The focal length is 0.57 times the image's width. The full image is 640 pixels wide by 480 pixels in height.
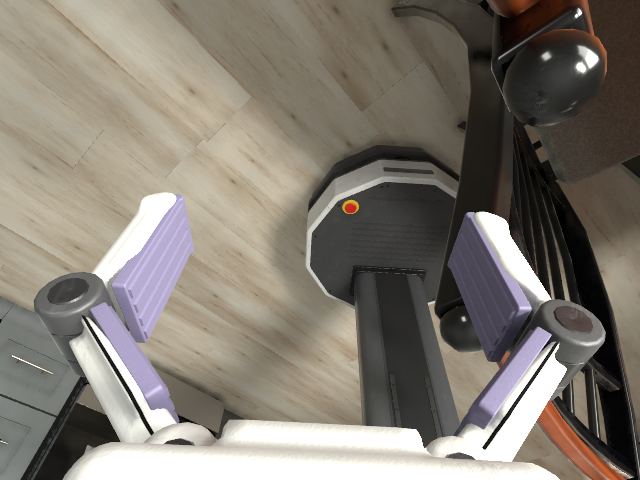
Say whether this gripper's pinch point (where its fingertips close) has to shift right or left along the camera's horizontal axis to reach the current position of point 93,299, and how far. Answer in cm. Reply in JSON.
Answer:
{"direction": "left", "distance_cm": 5.5}

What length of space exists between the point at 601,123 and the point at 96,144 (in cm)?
138.3

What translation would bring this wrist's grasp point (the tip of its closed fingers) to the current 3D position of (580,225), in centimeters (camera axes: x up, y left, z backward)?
(2.3, -47.8, -55.2)

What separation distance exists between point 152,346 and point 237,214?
100.9 centimetres

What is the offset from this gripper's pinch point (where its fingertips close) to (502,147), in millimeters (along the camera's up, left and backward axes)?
(67, -139, -152)

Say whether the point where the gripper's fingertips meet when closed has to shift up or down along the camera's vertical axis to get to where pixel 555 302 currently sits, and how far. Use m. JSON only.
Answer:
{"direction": "down", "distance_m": 0.020}

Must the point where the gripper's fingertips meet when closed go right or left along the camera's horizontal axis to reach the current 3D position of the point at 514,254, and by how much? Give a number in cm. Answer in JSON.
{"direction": "right", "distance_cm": 5.7}

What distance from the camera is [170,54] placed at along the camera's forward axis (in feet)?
3.51

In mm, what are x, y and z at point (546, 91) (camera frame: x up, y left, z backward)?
(47, -72, -119)

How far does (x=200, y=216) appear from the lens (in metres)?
1.42

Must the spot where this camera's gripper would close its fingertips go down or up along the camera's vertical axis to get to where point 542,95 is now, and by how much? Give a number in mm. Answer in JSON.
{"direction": "up", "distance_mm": 43}

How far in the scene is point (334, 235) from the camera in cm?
113.9

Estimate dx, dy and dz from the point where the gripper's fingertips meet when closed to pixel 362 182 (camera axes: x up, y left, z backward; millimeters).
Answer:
(156, -117, -904)

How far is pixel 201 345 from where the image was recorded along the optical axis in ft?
6.32

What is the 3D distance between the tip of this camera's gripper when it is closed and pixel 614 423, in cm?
58.0

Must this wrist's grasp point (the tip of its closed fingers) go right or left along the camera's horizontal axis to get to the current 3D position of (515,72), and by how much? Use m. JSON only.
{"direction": "right", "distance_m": 0.063}

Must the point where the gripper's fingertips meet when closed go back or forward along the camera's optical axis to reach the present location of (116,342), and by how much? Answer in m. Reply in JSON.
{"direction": "back", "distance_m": 0.056}

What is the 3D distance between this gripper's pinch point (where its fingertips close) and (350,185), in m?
0.94

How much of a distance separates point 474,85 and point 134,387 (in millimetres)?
421

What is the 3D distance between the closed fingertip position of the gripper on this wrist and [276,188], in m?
1.22
